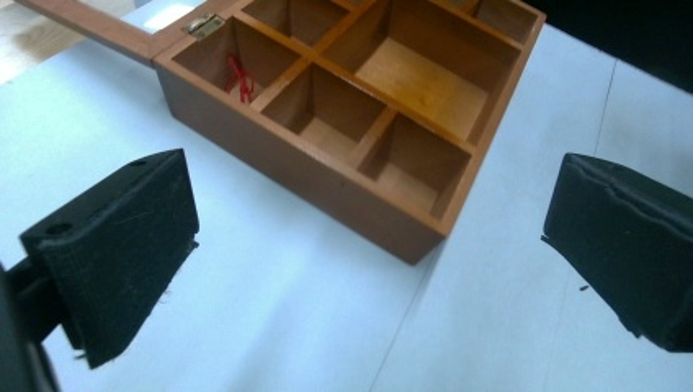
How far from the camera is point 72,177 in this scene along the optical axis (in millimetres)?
213

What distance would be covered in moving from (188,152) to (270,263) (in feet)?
0.313

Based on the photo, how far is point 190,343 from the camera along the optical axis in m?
0.183

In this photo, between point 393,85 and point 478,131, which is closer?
point 478,131

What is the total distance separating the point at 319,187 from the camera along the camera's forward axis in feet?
0.697

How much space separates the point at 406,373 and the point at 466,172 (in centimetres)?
11.9

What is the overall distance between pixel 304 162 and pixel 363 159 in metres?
0.033

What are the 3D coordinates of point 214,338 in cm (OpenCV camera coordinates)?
(-7.0, 7.5, 18.6)

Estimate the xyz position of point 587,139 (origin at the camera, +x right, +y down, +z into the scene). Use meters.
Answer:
(0.223, -0.053, 0.326)

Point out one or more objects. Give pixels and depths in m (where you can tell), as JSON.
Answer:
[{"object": "small red thread", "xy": [241, 75]}, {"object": "box", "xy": [327, 185], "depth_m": 0.207}]

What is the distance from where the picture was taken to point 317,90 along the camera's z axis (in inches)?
9.61

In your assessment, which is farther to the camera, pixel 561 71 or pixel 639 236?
pixel 561 71

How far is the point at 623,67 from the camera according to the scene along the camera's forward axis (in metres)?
0.392

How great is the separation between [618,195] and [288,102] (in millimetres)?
192

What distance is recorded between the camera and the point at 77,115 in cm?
23.4

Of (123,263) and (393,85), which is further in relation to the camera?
(393,85)

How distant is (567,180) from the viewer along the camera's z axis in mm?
79

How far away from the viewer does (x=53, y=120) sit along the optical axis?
228 millimetres
